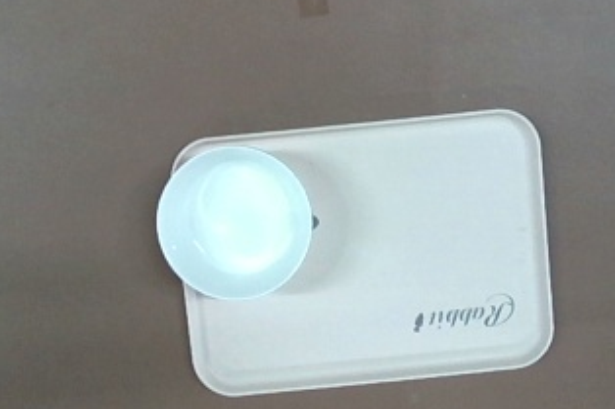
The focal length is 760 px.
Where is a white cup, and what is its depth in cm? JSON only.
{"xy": [234, 206], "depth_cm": 61.5}
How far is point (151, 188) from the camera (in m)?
0.634
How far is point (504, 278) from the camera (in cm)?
63.9
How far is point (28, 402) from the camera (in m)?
0.649
